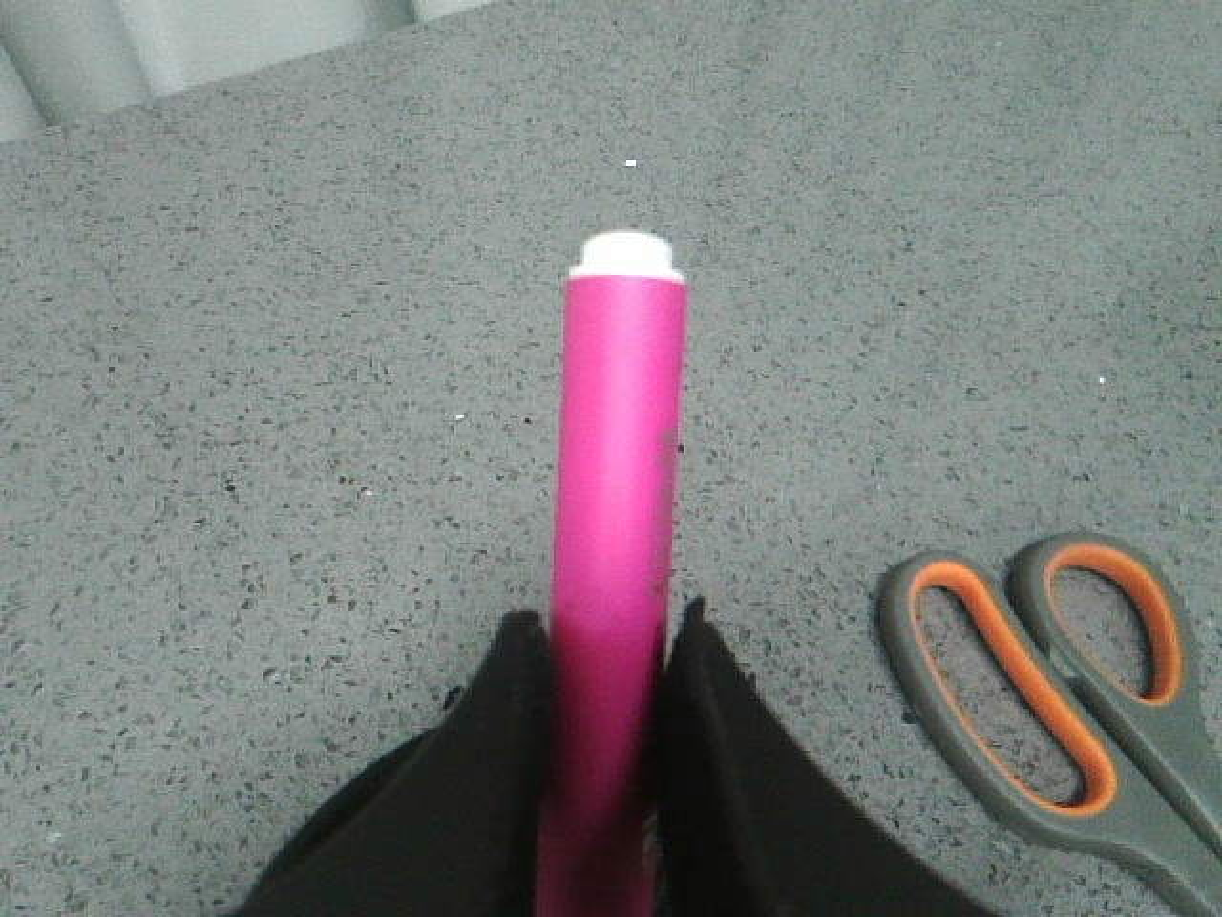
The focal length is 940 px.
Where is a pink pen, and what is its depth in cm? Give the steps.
Location: (625, 314)
Endpoints: (555, 572), (667, 578)
Size in the image = √((667 − 555)² + (578 − 572)²) = 112 px
Actual size ≈ 1.3 cm
Distance = focal length × actual size ÷ size in the image = 940 × 1.3 ÷ 112 = 10.9 cm
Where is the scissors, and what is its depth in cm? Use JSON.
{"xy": [1148, 810], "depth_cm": 21.0}
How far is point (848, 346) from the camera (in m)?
0.306
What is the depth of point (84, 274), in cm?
30.5
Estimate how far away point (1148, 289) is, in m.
0.331
